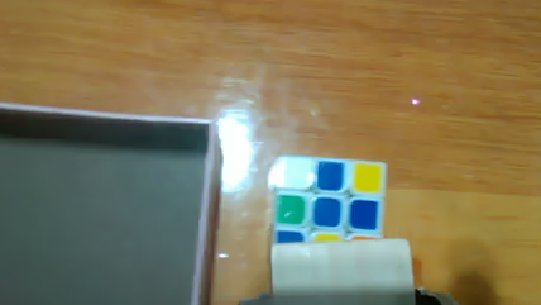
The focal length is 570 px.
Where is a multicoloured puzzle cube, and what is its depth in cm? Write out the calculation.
Position in the image: (307, 199)
Edges: (274, 199), (383, 199)
Apparent size = 383 − 274 = 109 px
True size ≈ 5.5 cm
Distance from the camera = focal length × true size / apparent size = 570 × 5.5 / 109 = 28.8 cm
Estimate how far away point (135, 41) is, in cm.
35.4
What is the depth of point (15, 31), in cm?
35.8
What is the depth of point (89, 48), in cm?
35.5
